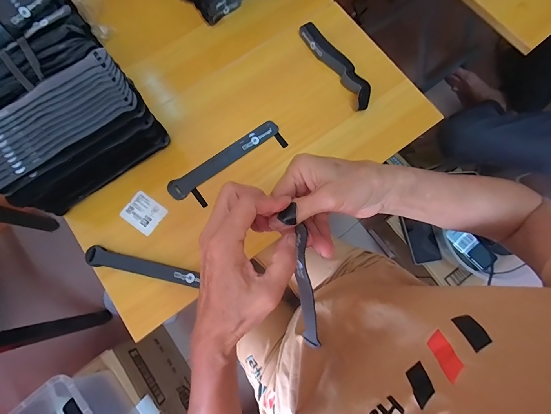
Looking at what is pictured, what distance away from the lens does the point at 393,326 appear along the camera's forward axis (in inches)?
10.96

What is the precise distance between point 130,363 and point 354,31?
2.660ft

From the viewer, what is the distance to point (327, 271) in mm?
493

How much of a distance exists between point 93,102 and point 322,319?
404mm

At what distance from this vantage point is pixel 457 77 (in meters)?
1.02

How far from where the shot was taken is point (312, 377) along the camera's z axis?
0.33m

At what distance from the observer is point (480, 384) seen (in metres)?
0.18

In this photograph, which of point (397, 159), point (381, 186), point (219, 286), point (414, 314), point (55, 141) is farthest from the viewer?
point (397, 159)

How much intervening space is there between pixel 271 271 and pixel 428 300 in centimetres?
16.9

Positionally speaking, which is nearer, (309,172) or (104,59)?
(309,172)

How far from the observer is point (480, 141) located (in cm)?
69.6

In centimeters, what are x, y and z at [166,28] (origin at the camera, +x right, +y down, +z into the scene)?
(-23.9, -39.3, 63.1)

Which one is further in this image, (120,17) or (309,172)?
(120,17)

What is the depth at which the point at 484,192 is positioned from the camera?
0.29 m

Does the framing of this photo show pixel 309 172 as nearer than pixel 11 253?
Yes

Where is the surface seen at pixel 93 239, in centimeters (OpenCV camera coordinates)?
(-28.1, 5.1, 44.3)

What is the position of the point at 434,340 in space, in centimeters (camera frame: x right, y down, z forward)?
(12.9, 10.8, 23.2)

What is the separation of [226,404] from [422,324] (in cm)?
17.9

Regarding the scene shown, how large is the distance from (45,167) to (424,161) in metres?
1.00

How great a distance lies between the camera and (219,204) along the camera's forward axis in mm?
225

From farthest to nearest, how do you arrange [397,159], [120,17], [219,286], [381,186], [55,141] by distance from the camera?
[397,159], [120,17], [55,141], [381,186], [219,286]

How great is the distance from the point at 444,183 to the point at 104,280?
1.481 feet

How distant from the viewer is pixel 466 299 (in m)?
0.25
